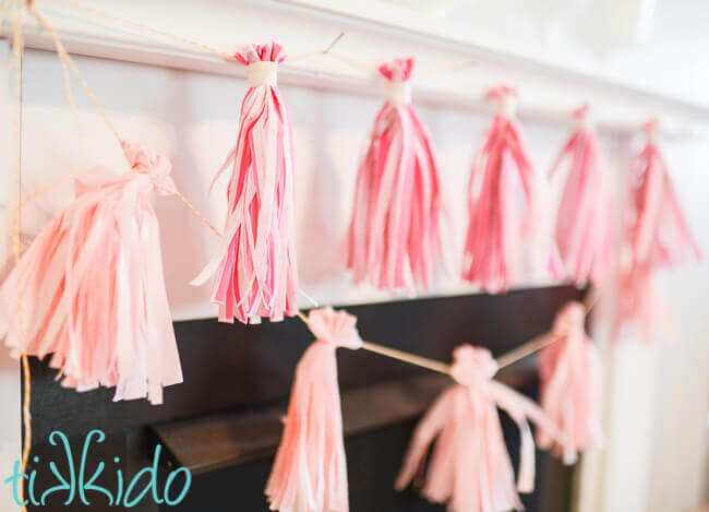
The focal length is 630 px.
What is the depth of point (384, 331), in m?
0.740
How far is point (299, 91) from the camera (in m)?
0.644
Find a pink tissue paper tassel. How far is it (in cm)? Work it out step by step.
Pixel: (257, 204)
Edge pixels: (251, 322), (266, 45)
Size in the image = √((266 - 251)² + (322 - 45)²) = 277 px
True size ≈ 22.5 cm
Depth = focal length × true size / size in the image = 630 × 22.5 / 277 = 51.2 cm
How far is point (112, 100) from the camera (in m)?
0.548
